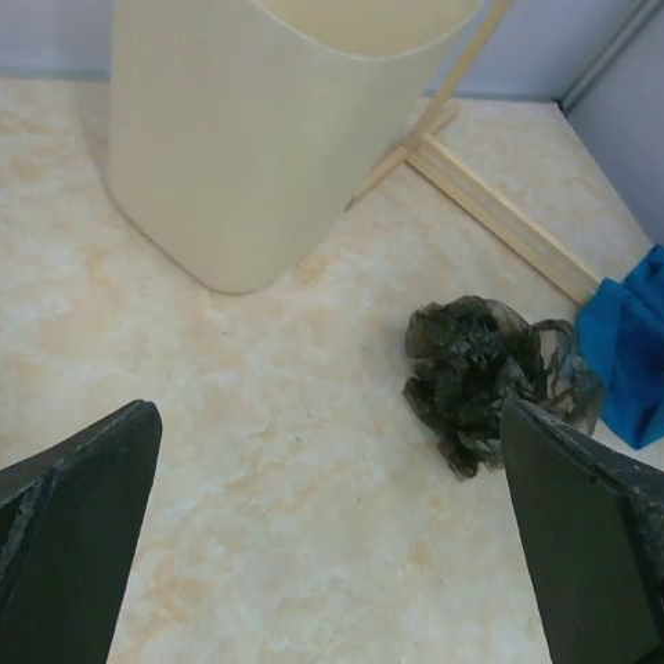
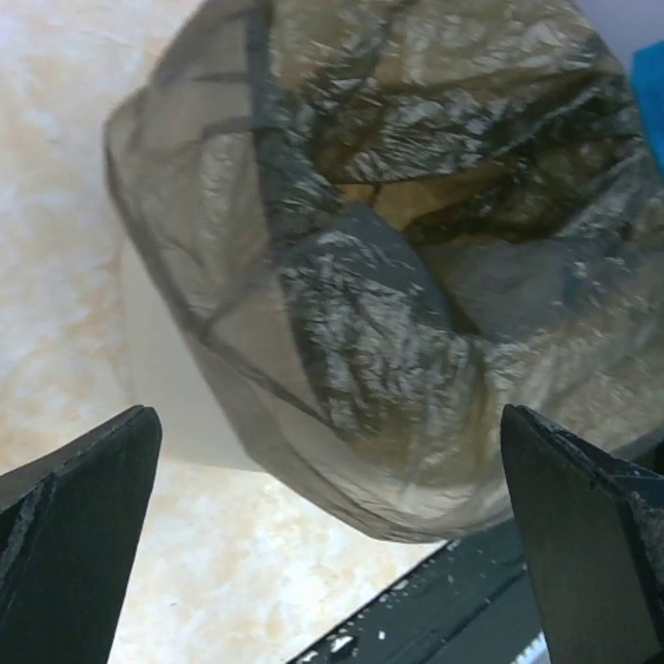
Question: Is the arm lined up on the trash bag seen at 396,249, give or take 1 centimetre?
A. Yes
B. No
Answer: B.

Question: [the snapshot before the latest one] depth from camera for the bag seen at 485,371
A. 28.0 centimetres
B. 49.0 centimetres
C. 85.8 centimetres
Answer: B.

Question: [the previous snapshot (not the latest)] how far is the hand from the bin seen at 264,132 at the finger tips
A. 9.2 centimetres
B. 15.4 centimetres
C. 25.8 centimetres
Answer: C.

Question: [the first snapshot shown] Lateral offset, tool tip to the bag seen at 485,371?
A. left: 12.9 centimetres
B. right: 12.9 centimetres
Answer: B.

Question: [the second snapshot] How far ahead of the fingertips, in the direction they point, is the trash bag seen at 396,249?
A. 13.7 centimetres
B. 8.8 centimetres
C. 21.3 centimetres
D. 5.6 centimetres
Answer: D.

